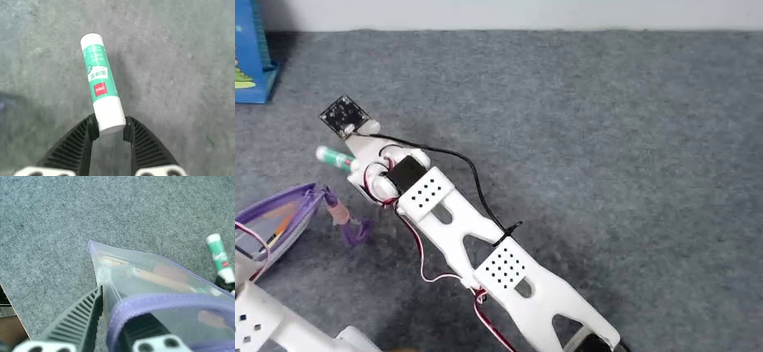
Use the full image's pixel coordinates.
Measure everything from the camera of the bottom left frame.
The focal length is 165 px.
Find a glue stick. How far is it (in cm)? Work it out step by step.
Position in the image: (220, 257)
Opposite edges: (211, 234), (229, 283)
Apparent size = sqrt((229 - 211)**2 + (283 - 234)**2) = 52 px
Physical size ~ 8.7 cm
Depth = focal length * physical size / apparent size = 165 * 8.7 / 52 = 27.6 cm
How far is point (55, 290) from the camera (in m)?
0.28
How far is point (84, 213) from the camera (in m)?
0.31
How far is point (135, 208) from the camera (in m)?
0.31
